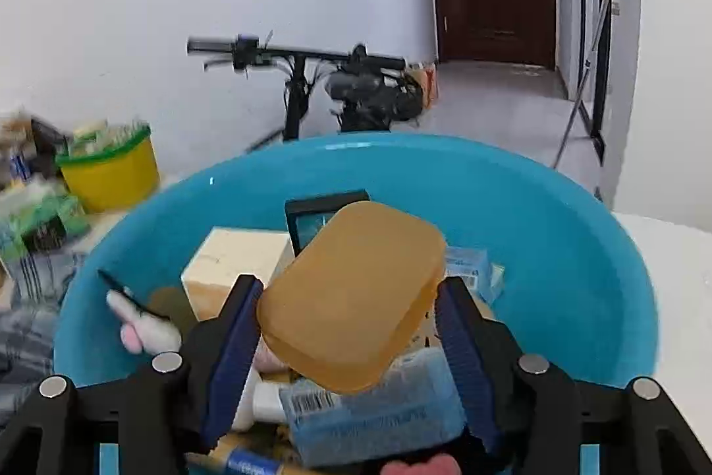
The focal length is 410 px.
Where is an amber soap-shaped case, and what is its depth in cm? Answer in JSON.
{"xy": [351, 297], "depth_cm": 10.9}
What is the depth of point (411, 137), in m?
0.358
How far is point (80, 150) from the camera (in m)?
0.467
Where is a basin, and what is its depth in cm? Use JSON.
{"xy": [578, 268], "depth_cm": 21.5}
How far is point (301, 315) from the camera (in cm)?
10.7
